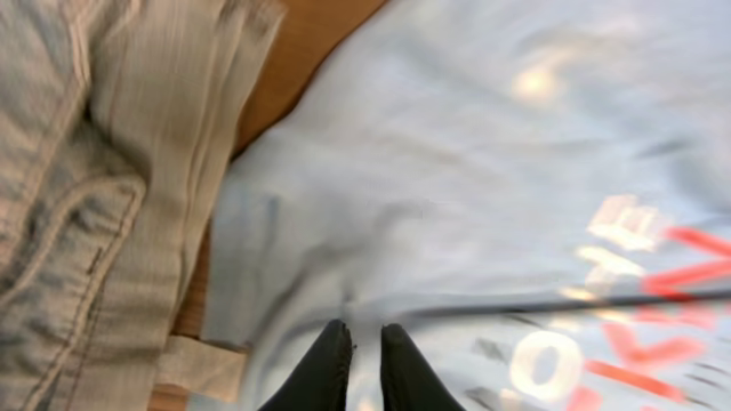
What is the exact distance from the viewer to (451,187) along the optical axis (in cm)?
18.8

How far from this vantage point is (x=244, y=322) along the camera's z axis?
0.19 meters

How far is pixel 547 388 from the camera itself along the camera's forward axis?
8.35 inches

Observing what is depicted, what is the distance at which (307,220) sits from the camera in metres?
0.18

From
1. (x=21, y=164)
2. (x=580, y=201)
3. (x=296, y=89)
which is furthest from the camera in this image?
(x=580, y=201)

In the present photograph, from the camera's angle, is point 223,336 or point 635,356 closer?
point 223,336

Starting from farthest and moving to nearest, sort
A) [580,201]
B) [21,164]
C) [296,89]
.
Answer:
[580,201]
[296,89]
[21,164]

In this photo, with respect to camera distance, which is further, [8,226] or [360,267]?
[360,267]

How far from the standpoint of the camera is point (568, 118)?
18.9cm

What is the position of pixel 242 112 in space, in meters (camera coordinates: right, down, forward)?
(-0.058, -0.043, 0.171)

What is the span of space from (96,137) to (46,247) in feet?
0.13

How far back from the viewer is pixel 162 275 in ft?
0.49

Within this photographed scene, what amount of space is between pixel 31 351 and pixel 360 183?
14.4 cm

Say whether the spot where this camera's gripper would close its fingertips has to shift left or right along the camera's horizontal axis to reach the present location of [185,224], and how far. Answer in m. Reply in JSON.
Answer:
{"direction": "left", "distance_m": 0.070}

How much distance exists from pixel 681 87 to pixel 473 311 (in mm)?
161

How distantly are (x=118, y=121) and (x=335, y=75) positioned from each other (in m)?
0.09

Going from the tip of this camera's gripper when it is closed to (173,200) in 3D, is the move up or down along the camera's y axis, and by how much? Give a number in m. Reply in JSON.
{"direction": "up", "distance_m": 0.036}

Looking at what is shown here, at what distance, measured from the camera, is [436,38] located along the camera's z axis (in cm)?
17.6

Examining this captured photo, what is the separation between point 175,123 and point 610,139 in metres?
0.20

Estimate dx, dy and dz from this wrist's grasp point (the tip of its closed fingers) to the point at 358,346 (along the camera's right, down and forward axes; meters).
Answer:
(-0.004, 0.040, 0.100)

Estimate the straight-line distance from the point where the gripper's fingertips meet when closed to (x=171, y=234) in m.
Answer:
0.09

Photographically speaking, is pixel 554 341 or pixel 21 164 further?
pixel 554 341

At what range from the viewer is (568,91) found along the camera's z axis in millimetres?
187

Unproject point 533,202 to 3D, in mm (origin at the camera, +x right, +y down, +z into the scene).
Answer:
(88, -2, 194)

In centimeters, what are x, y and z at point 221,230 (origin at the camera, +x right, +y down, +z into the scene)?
(-7.1, 1.1, 17.9)

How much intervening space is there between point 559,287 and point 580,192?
0.174 feet

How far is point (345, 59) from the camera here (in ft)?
0.57
